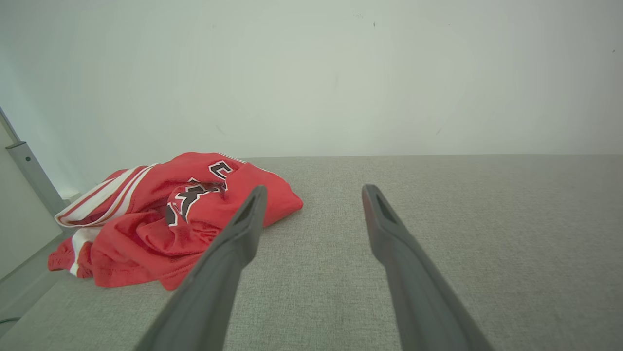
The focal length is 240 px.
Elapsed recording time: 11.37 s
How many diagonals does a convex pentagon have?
A convex pentagon has five diagonals.
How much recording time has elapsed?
The elapsed recording time is 11.37 s.
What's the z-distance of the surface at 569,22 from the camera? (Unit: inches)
It's 19 inches away.
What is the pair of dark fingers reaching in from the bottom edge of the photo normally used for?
They are normally used for gripping and picking things up.
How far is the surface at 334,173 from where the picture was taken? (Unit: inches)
The surface at 334,173 sits about 16 inches away.
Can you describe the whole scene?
A crumpled red garment with white stripes and black-and-white lettering lies on the left side of a grey surface. Behind it is a plain pale wall, and two dark gripper fingers reach in from the bottom. The right side of the surface is empty.
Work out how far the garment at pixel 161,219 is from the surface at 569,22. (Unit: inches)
Approximately 35 inches.
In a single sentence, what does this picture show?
It shows a rumpled red piece of clothing with white stripes on a grey surface in front of a pale wall, with two gripper fingers in the foreground.
